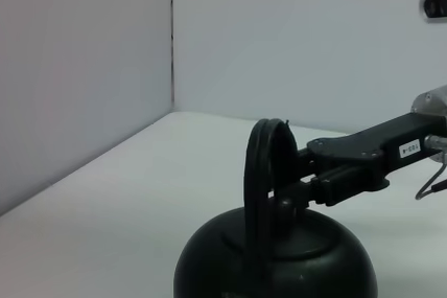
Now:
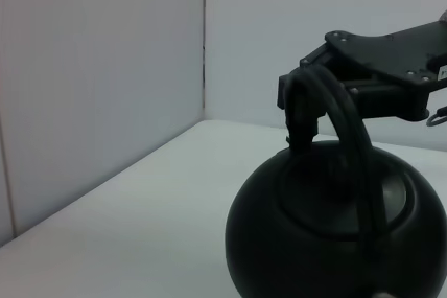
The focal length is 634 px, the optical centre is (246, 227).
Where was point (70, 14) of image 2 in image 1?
[38, 5]
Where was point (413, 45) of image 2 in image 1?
moved
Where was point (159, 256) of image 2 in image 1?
[127, 245]
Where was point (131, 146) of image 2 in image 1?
[100, 138]
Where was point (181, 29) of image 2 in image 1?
[150, 22]
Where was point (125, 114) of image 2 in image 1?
[94, 105]
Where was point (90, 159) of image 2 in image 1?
[59, 150]
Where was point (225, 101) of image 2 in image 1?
[194, 94]
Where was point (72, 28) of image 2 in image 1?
[40, 20]
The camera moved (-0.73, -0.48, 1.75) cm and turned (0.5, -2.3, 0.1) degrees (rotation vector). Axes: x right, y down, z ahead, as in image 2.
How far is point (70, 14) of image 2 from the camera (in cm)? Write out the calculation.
Match in image 1: (38, 5)
Lens distortion: small
With the camera's turn undone = (38, 5) rotated by (-0.5, 2.3, -0.1) degrees = (66, 14)
Disparity in x = 66 − 70 = -4 px, too small to triangulate
Depth ≈ 59.7 cm
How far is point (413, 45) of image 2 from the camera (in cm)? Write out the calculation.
Match in image 1: it moved, so can't triangulate
Depth ≈ 36.9 cm
